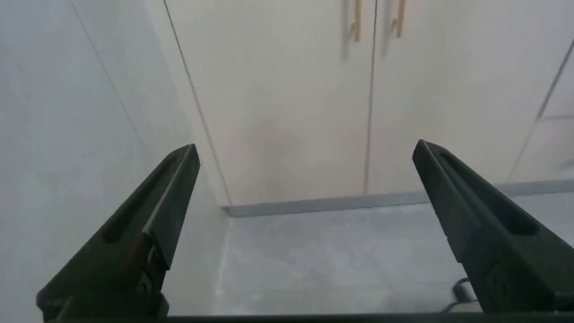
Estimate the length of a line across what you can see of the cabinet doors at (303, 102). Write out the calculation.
Real span ≈ 39.3 cm
Edge pixels: (197, 102), (371, 102)
Span in the image = 371 - 197 = 174 px
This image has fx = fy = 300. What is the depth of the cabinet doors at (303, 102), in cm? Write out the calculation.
Depth = focal length × real span / span in the image = 300 × 39.3 / 174 = 67.8 cm
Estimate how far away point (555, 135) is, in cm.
73.0
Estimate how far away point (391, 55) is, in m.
0.603
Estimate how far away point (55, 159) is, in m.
0.357
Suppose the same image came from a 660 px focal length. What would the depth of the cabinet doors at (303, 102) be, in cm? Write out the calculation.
Depth = focal length × real span / span in the image = 660 × 39.3 / 174 = 149.1 cm
